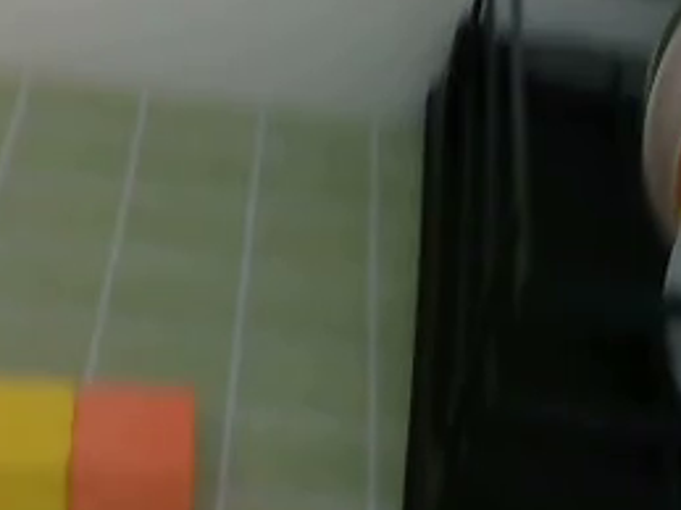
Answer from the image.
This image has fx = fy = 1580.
Does the spot at (343, 264) sit beyond the 300 millimeters mark from the camera? Write 1 for yes and 0 for no.
1

Does the spot at (277, 156) sit beyond the 300 millimeters mark from the camera? Write 1 for yes and 0 for no.
1

Does the spot at (640, 182) sit beyond the 350 millimeters mark from the camera? Write 1 for yes and 0 for no.
1

Does the spot at (348, 322) sit beyond the 1000 millimeters mark from the camera? Write 1 for yes and 0 for no.
0

Does the spot at (148, 266) sit beyond the 2000 millimeters mark from the camera? Write 1 for yes and 0 for no.
0

Does the spot at (61, 408) sit beyond the 300 millimeters mark from the camera? Write 1 for yes and 0 for no.
1

Quick one: depth of the spot at (64, 72), in millimetres? No need to be exact. Leave out the unit.
752

